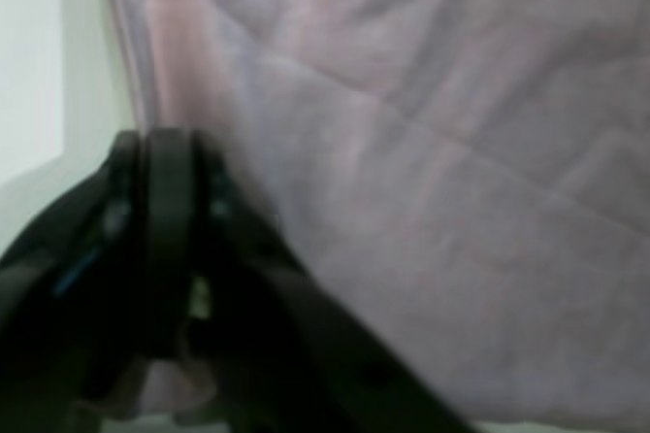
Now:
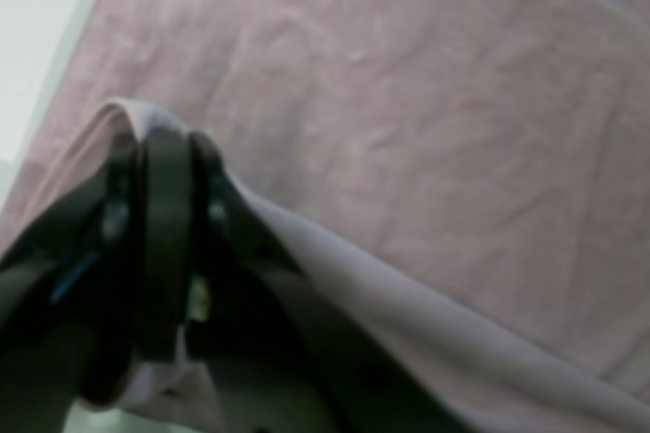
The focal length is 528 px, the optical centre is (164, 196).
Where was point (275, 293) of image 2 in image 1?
on the gripper
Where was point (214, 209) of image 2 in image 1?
on the gripper
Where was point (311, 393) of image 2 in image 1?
on the gripper
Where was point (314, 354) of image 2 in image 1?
on the gripper
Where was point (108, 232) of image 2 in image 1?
on the gripper
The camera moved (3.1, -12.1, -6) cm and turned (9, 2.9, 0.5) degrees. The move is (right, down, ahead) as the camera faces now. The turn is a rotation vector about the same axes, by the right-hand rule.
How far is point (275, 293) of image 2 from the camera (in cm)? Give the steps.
Same point in image 1: it moves with the camera, so can't triangulate
Depth ≈ 7.5 cm
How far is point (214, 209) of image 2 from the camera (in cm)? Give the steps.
Same point in image 1: it moves with the camera, so can't triangulate
Depth ≈ 9.3 cm
